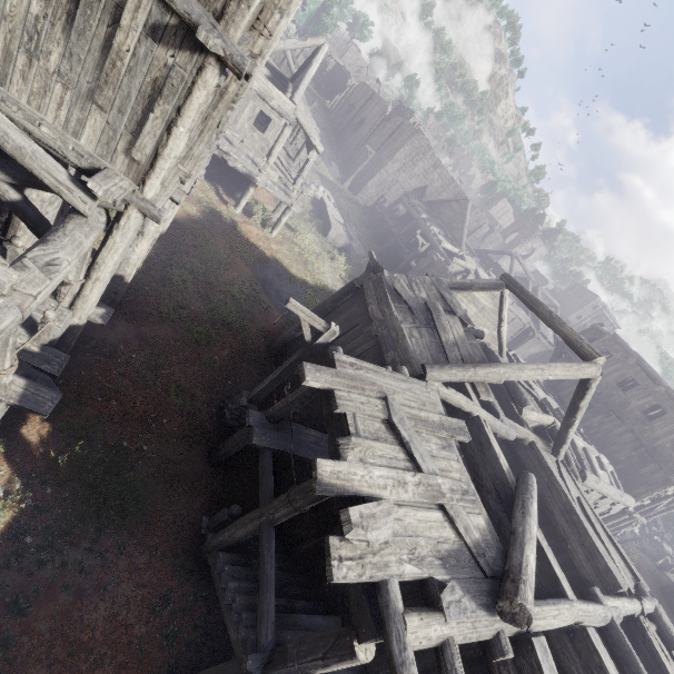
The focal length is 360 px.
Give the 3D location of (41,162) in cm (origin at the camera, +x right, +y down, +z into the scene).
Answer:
(-452, -266, 545)

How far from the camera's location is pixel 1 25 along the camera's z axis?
488 cm

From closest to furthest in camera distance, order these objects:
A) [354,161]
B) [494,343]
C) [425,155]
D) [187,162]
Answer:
1. [187,162]
2. [494,343]
3. [425,155]
4. [354,161]

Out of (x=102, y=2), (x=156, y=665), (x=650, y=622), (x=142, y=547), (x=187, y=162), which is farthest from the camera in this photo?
(x=650, y=622)

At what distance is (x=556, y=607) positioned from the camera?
594cm

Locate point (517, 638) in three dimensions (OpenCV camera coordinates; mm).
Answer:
(2755, 4609, 5357)

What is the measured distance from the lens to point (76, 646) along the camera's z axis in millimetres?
5800

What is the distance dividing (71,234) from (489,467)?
10.00 metres

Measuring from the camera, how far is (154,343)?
421 inches

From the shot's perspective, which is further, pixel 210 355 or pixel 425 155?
pixel 425 155

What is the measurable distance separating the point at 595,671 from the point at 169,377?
11345 mm

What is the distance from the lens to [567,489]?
11485 mm

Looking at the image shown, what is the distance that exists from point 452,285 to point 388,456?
8541mm

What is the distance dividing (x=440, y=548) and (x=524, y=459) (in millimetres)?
8375

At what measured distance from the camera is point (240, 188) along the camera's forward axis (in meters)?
20.8

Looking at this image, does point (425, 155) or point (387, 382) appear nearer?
point (387, 382)

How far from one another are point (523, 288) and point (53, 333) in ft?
44.9

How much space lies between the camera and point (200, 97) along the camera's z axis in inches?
220

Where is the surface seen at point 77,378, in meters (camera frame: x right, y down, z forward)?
(-6.29, 1.02, 8.52)

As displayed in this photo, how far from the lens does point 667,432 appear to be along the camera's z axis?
20151mm

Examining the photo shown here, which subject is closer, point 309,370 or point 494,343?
point 309,370

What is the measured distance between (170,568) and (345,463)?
5.21 m

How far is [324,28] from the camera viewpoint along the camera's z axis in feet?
191
